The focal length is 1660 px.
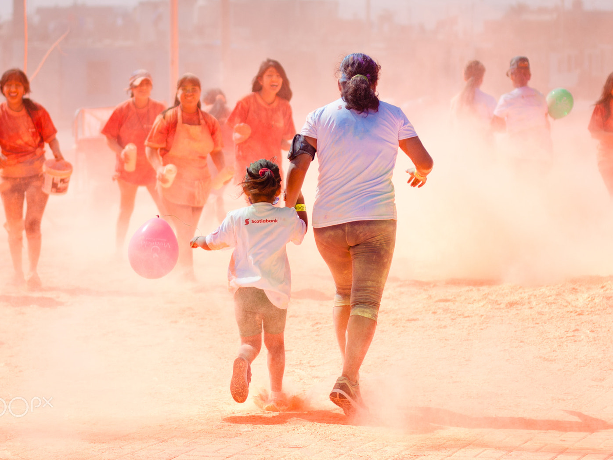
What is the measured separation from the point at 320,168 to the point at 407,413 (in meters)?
1.46

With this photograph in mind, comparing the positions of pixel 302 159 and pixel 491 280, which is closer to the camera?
pixel 302 159

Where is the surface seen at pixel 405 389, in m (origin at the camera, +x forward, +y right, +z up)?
(10.14, 0.61, -0.97)

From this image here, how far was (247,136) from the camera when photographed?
1643cm

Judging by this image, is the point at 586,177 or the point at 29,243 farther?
the point at 586,177

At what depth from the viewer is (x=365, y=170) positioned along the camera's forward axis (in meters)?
9.14

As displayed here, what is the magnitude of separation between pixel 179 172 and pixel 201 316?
6.48 ft

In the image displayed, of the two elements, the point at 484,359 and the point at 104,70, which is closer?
the point at 484,359

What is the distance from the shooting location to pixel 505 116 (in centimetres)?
1886

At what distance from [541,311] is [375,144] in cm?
499

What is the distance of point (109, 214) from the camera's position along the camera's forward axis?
1108 inches

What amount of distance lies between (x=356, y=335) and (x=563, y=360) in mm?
2880

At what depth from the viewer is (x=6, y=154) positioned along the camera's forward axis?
16.0 metres

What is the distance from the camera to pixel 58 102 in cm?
7630

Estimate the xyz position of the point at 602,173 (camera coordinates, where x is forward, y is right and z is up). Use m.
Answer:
(19.21, 3.43, 0.65)

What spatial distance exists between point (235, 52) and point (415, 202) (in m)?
51.2

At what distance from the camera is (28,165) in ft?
52.7

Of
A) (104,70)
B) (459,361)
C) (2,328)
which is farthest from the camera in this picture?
(104,70)

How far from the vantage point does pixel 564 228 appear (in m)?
18.9

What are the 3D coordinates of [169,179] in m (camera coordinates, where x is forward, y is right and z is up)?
(15.48, -1.28, 0.47)

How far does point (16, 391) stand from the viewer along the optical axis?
34.1 feet

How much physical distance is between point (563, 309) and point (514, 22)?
58.2m

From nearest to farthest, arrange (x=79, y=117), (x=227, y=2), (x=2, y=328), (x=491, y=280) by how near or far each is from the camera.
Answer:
(x=2, y=328) < (x=491, y=280) < (x=79, y=117) < (x=227, y=2)
